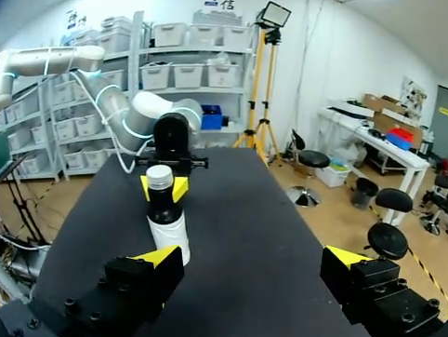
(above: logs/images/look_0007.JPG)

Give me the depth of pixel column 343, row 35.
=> 6.5 ft
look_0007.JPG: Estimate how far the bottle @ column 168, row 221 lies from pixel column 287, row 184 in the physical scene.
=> 6.8 ft
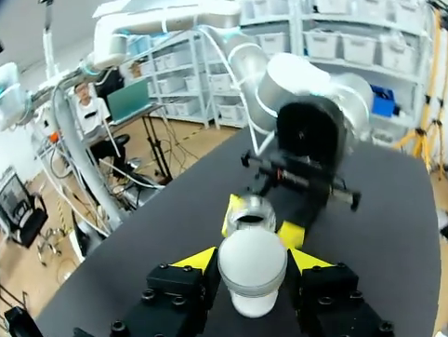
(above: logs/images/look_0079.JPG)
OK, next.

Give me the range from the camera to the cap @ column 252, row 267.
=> 0.3 ft
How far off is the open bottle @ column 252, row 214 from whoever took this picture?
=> 0.5 ft
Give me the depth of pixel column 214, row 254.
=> 0.3 ft
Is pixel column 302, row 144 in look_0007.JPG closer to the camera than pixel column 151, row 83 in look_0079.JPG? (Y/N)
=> Y
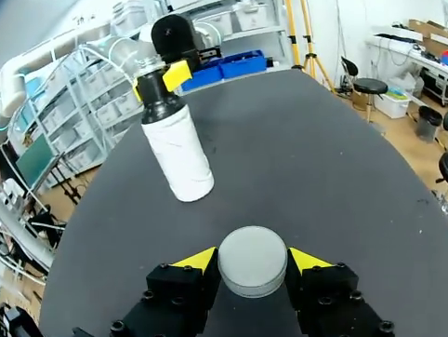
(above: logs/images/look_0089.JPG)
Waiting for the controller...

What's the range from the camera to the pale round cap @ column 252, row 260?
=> 0.3 ft
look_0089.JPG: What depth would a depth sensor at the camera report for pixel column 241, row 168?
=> 1.0 ft
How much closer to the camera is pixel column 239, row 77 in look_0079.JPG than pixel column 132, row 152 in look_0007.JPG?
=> 0.3 ft
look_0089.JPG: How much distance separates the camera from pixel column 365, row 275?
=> 0.4 ft
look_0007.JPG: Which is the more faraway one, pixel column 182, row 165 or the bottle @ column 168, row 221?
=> Pixel column 182, row 165
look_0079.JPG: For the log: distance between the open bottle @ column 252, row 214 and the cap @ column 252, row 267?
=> 0.2 ft
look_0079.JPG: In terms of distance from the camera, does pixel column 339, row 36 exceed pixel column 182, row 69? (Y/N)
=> N
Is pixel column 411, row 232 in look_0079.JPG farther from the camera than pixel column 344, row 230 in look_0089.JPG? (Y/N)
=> Y
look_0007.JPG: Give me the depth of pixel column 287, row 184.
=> 7.1 ft
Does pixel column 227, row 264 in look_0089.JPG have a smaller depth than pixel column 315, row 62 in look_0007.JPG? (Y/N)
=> Y
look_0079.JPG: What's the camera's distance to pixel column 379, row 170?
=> 1.4 ft
